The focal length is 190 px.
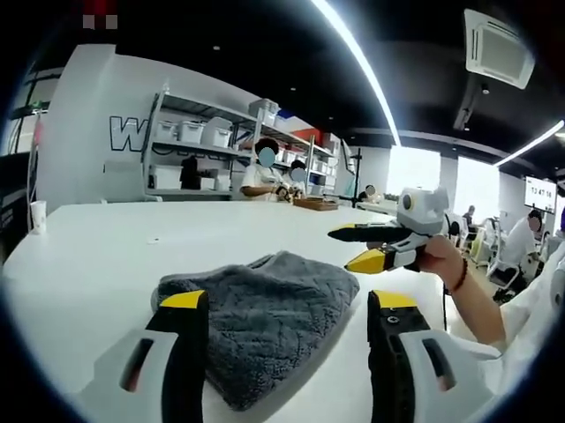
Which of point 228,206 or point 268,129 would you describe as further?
point 268,129

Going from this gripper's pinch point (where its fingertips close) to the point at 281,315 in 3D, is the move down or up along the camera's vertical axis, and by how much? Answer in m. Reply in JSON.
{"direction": "down", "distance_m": 0.047}

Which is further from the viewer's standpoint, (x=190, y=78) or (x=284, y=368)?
(x=190, y=78)

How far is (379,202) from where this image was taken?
332.8 centimetres

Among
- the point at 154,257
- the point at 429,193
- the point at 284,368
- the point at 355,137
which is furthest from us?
the point at 355,137

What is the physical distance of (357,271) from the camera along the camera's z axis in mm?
198

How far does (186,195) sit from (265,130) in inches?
66.20

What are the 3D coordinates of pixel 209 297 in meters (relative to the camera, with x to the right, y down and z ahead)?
(-0.078, 0.089, 0.167)

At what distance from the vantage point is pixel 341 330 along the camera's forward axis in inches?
7.89

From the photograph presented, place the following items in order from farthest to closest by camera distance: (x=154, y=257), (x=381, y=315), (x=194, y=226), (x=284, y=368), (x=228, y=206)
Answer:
(x=228, y=206) → (x=194, y=226) → (x=154, y=257) → (x=284, y=368) → (x=381, y=315)

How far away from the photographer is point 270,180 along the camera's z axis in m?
1.763

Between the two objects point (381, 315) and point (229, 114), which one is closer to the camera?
point (381, 315)

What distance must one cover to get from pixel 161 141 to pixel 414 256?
2.277 metres

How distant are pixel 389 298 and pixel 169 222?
2.125 feet

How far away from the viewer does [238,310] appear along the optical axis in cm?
15.5

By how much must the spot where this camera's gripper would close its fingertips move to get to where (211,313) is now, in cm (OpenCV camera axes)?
(-6.7, 4.5, 2.1)

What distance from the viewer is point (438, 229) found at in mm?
214

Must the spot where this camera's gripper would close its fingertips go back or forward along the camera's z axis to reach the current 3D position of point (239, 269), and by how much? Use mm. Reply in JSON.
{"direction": "forward", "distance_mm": 91}

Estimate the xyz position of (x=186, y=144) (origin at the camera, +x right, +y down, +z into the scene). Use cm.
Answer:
(-113.8, -76.6, 183.5)

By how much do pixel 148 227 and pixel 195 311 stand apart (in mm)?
533

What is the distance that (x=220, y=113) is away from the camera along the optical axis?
227.0cm

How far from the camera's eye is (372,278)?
35.3cm

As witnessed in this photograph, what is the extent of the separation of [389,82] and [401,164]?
3.112 meters

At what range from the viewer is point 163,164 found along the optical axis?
7.218 feet

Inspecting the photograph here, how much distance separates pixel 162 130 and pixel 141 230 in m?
1.919

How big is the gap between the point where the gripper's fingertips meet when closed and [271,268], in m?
0.152

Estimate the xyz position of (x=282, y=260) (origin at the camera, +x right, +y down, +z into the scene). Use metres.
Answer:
(-0.006, 0.080, 0.299)
